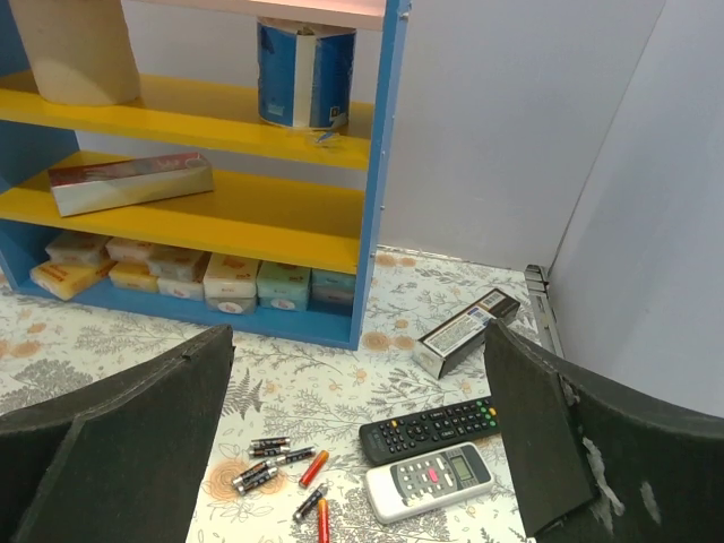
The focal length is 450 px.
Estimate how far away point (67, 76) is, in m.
0.48
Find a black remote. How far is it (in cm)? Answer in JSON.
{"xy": [431, 428], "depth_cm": 50.3}
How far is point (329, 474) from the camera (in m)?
0.47
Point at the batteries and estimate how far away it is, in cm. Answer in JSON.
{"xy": [296, 456], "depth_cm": 47.6}
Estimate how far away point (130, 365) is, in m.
0.56
